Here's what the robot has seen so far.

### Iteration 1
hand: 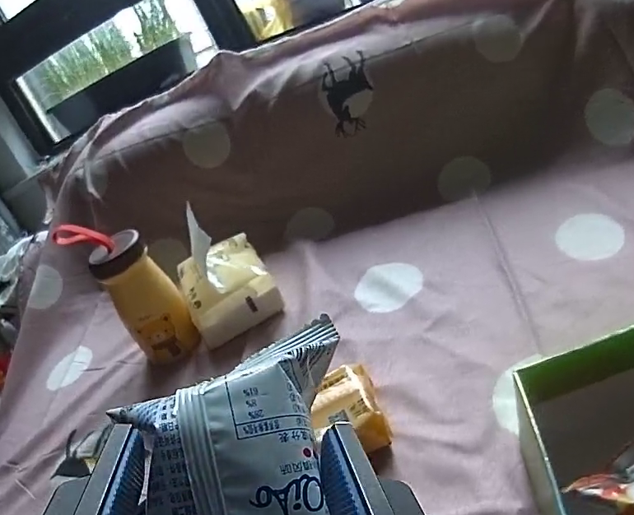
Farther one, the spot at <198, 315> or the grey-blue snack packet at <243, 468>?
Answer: The spot at <198, 315>
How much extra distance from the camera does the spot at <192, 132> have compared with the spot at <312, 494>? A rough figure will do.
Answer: 0.55 m
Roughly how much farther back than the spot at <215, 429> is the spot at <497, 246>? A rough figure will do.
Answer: 0.35 m

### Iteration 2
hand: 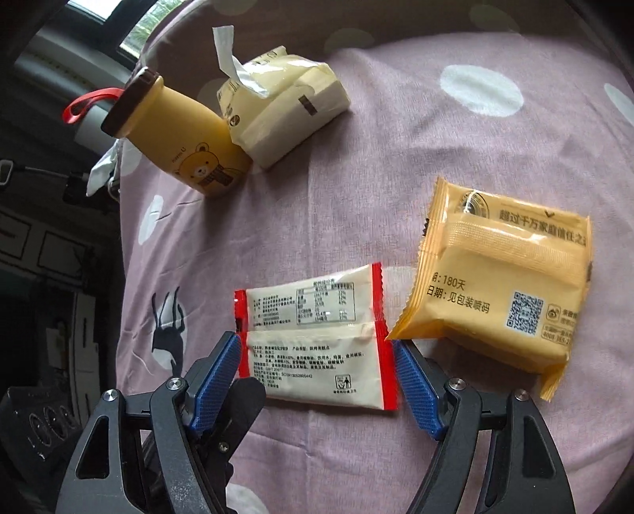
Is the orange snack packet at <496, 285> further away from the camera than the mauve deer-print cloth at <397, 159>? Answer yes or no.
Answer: No
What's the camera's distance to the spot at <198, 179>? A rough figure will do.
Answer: 0.18 m
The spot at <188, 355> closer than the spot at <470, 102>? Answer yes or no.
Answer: No

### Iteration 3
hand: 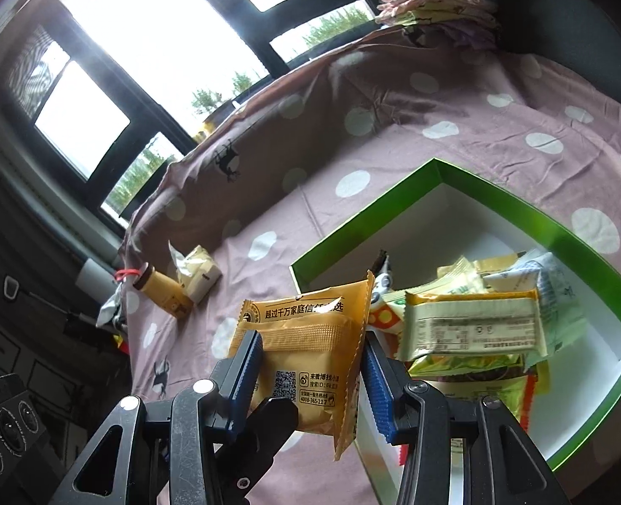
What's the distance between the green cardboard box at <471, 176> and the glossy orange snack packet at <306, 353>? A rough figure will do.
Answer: 0.22 m
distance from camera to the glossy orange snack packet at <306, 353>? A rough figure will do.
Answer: 0.10 m
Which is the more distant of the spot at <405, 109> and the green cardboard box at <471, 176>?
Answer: The spot at <405, 109>
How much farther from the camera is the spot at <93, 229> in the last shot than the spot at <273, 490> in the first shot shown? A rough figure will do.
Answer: 0.95 m
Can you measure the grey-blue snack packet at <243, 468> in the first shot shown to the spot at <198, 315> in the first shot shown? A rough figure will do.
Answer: 0.39 m
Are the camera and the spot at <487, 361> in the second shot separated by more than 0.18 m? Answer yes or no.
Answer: No
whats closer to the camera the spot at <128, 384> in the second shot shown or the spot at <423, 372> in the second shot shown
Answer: The spot at <423, 372> in the second shot shown
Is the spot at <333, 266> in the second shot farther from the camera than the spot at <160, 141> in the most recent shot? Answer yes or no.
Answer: No
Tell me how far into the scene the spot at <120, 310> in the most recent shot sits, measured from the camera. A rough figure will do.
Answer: 0.68 m
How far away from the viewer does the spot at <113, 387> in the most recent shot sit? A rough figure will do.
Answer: 1.45 m
